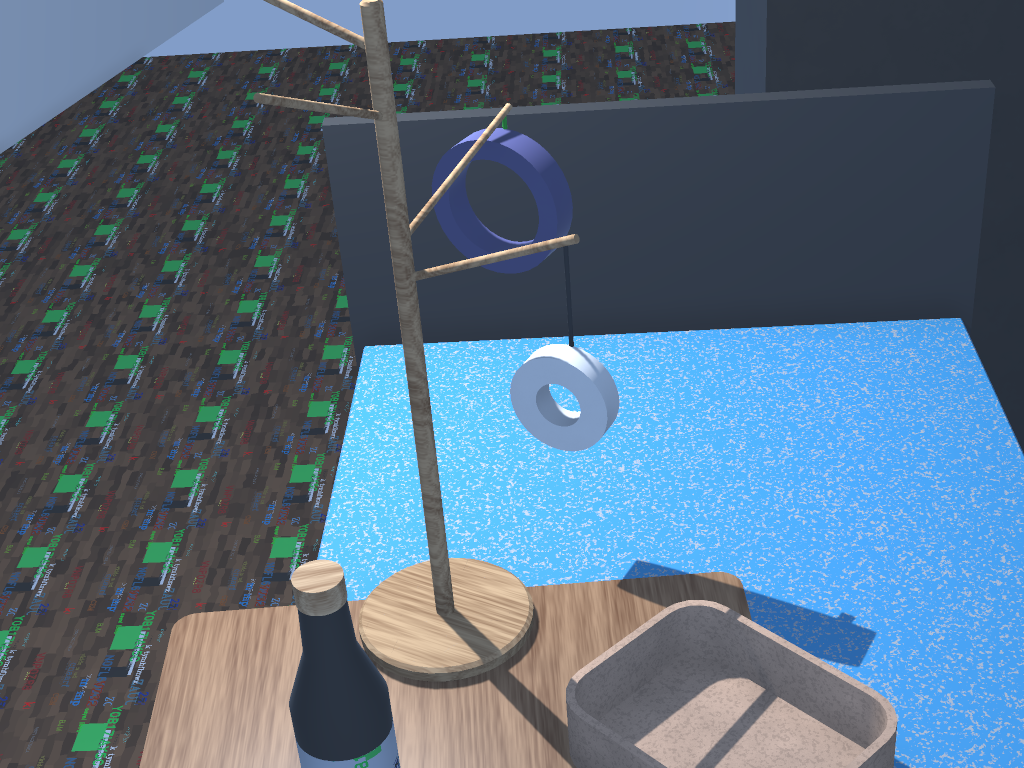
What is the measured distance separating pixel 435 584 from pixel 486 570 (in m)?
0.069

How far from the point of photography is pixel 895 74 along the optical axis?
208.4cm

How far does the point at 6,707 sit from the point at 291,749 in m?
1.619

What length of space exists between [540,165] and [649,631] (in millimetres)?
340

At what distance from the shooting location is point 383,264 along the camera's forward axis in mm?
1502

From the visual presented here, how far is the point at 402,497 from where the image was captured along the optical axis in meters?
1.320

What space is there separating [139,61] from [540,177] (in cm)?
451.2

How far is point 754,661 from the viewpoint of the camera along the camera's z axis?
1078 millimetres

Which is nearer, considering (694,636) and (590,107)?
(694,636)

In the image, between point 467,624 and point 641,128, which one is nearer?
point 467,624

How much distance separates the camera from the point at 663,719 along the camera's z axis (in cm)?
106.4

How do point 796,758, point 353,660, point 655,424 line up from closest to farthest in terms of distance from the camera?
point 353,660
point 796,758
point 655,424

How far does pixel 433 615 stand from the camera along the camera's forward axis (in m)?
1.160

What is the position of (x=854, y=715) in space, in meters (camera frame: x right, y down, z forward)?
(0.231, 0.223, 1.020)

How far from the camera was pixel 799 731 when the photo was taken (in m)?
1.045

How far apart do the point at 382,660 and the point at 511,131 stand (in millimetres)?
401

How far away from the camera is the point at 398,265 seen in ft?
3.287

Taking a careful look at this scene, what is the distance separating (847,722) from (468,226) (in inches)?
17.68

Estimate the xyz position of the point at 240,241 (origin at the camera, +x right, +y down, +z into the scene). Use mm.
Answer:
(-713, -374, 3975)

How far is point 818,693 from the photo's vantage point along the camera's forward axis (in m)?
1.039

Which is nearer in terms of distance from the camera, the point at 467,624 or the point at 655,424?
the point at 467,624

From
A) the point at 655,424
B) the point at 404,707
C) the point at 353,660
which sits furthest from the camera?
the point at 655,424

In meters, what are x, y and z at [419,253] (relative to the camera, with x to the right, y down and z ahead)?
(-0.091, -0.129, 1.495)
